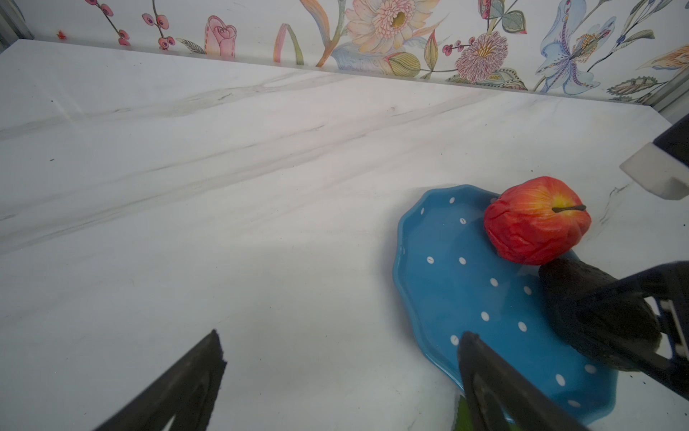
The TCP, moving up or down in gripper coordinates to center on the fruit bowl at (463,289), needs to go 6.8 centimeters down.
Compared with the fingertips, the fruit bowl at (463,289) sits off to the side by 10.8 centimeters to the right.
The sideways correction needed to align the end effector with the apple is 15.6 centimeters to the right.
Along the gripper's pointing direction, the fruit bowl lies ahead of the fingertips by 9.9 centimeters.
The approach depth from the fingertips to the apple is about 10.5 centimeters.
